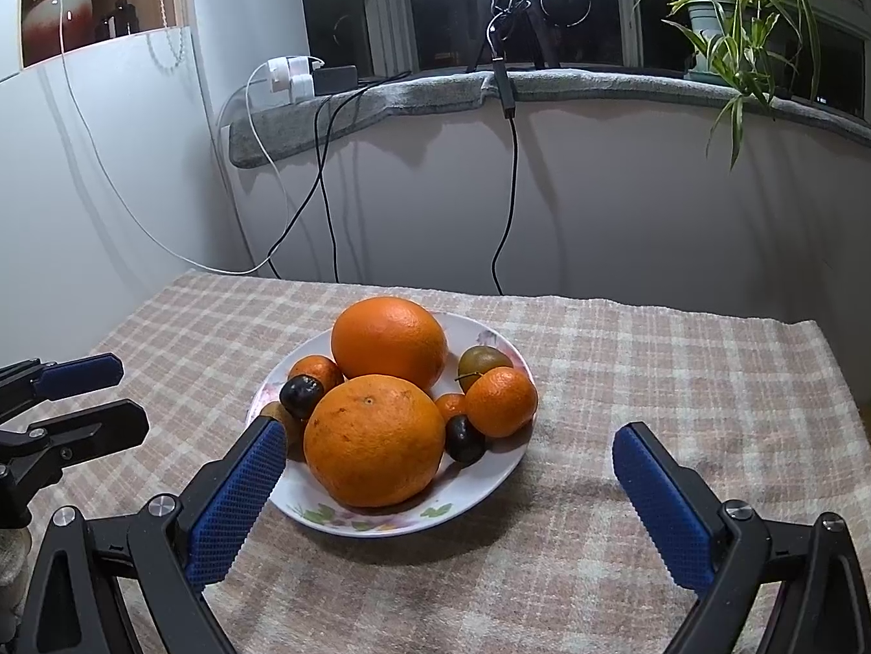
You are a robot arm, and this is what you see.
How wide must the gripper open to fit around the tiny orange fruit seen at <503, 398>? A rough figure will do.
Around 0.04 meters.
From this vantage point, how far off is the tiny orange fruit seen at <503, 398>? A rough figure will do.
Around 0.19 meters.
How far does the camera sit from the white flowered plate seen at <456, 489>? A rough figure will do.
Around 0.19 meters.
